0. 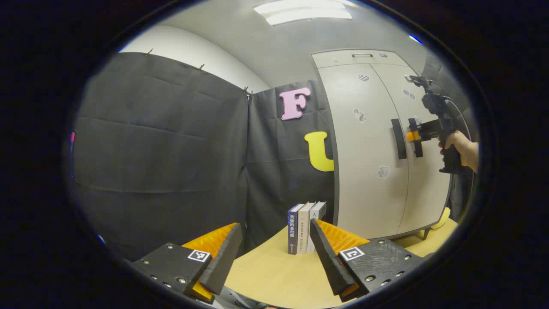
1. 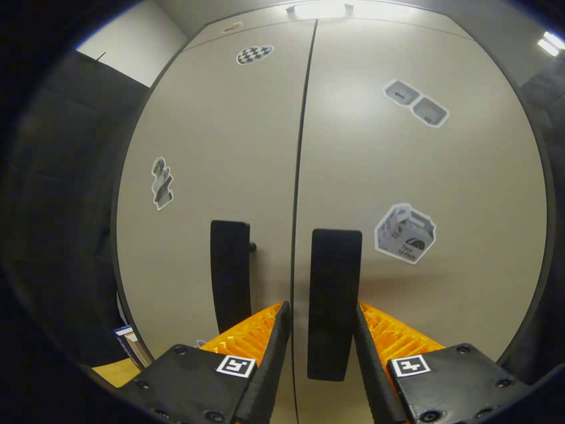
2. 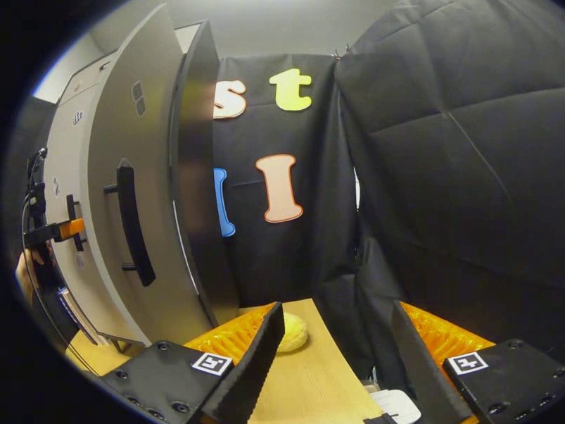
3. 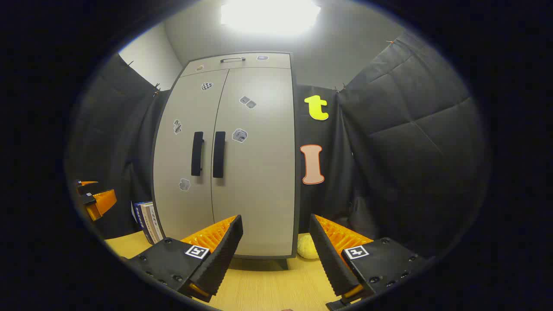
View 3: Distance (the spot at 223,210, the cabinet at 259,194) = 12.7 centimeters
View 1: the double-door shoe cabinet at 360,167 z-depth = 14.4 centimeters
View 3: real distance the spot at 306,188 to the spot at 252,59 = 107.0 centimeters
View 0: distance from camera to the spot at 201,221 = 68.7 centimeters
